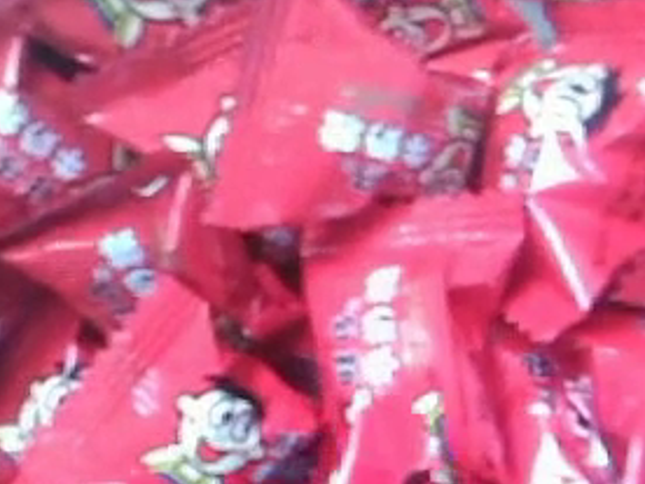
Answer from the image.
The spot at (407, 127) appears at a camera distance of 13.4 cm.
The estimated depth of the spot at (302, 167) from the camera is 13.1 cm.
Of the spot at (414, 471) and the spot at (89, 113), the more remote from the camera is the spot at (89, 113).
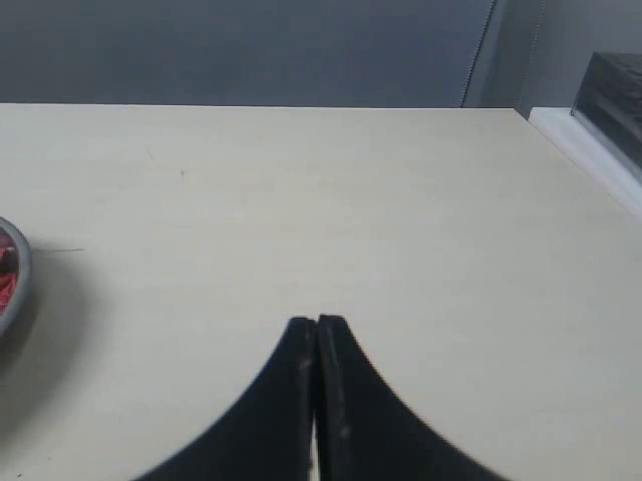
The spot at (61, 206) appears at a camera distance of 45.2 cm.
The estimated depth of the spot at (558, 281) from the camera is 40.6 cm.
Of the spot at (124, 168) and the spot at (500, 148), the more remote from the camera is the spot at (500, 148).
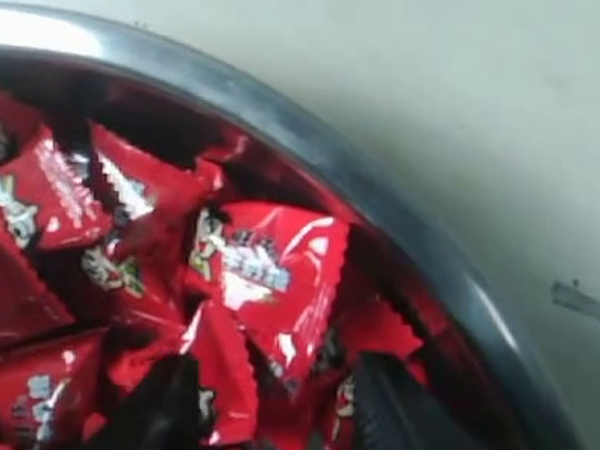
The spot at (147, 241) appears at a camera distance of 14.9 cm.
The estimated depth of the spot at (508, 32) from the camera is 14.9 cm.
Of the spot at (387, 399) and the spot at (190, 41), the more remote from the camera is the spot at (190, 41).
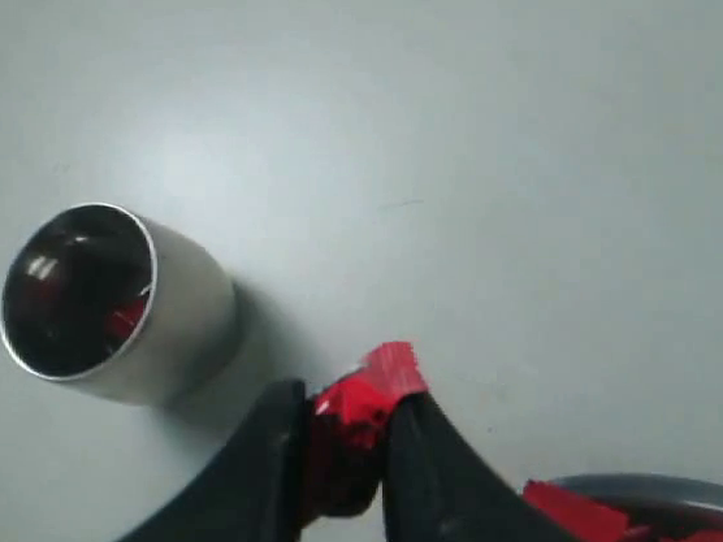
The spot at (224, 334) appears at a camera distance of 27.7 cm.
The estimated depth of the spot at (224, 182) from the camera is 32.2 cm.
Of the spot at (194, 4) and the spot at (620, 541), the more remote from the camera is the spot at (194, 4).
